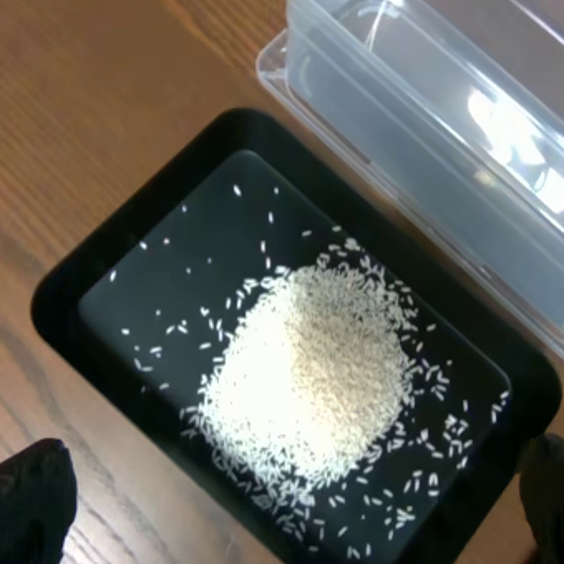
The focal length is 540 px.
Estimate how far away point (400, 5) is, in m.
0.409
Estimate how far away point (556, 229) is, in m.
0.275
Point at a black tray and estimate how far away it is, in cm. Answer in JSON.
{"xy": [181, 276], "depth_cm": 34.5}
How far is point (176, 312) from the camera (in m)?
0.339
